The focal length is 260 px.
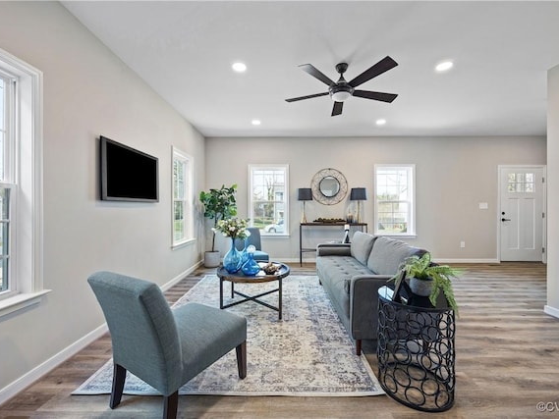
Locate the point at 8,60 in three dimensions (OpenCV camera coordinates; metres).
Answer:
(-1.62, -0.90, 1.58)

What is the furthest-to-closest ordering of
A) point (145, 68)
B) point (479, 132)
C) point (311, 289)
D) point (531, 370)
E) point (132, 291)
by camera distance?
point (479, 132)
point (311, 289)
point (145, 68)
point (531, 370)
point (132, 291)

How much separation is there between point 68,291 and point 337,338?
2241 millimetres

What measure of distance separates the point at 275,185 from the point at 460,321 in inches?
154

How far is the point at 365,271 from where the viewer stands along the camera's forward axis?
9.52ft

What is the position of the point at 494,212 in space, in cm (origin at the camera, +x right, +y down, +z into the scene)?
(453, 6, 534)

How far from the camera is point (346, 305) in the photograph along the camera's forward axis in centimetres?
214

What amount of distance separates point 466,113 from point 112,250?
208 inches

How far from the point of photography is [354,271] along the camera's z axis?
2872mm

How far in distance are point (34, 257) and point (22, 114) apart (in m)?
0.95

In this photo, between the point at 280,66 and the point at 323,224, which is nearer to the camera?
the point at 280,66

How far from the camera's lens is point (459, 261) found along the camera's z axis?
540 centimetres

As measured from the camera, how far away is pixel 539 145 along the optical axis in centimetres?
529

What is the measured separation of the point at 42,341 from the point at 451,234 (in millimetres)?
6411

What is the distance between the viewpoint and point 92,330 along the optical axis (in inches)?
91.0

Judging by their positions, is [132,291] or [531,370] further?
[531,370]

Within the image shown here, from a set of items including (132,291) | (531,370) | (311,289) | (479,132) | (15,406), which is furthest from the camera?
(479,132)

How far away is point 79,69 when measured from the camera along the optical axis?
7.02 ft

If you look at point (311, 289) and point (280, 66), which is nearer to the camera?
point (280, 66)

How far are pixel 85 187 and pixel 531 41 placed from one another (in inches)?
164

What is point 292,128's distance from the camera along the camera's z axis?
16.0 feet

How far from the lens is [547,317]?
8.99 feet

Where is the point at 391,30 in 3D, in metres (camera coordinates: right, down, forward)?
(0.95, -1.52, 2.17)
